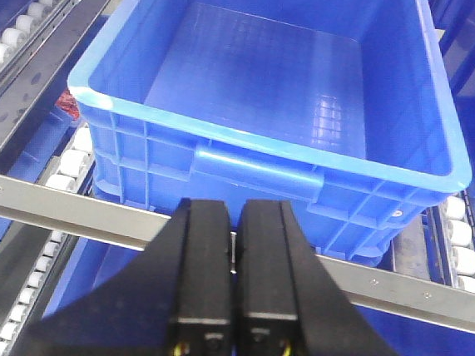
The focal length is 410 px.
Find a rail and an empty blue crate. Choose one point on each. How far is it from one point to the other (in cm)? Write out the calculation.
Rail: at (39, 202), depth ≈ 42.4 cm
Empty blue crate: at (272, 72), depth ≈ 59.4 cm
Gap across the image ≈ 30.7 cm
Depth gap = 59.4 - 42.4 = 17.0 cm
Total distance = √(gap across the image² + depth gap²) = √(30.7² + 17.0²) = 35.1 cm
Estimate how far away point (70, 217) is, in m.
0.441
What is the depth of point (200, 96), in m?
0.537
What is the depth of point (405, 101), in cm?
43.5
